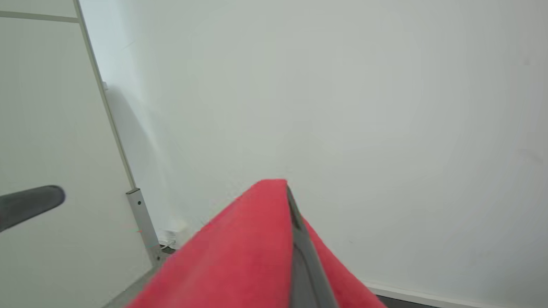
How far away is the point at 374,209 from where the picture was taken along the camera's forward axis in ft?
2.024

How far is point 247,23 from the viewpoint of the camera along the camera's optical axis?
2.097 ft

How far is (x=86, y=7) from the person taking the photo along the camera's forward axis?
905mm

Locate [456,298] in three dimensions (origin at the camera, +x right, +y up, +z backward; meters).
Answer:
(0.443, -0.349, -0.578)

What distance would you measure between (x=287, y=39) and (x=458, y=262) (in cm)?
64.3

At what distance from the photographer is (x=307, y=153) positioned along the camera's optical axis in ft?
2.170

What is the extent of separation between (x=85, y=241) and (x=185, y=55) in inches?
24.18

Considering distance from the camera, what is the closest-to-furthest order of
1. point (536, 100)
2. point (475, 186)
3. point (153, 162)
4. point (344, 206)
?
point (536, 100), point (475, 186), point (344, 206), point (153, 162)

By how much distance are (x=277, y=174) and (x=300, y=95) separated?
225 millimetres

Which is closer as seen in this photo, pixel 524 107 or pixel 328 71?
pixel 524 107

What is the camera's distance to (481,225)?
0.513m

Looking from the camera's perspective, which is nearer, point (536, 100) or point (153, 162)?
point (536, 100)

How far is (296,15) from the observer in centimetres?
57.9

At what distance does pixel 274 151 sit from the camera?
2.321ft

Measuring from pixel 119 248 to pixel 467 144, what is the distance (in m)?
0.983

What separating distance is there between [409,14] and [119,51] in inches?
34.81

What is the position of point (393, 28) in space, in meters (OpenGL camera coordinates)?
(0.226, 0.239, -0.498)

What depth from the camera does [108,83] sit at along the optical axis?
97.3 centimetres

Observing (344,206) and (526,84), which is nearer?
(526,84)

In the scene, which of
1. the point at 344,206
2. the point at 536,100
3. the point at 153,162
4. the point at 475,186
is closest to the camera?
the point at 536,100

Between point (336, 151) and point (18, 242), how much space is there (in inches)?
31.37

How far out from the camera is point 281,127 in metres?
0.677

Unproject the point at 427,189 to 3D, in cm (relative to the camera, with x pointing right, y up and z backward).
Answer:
(33.2, -7.6, -54.7)
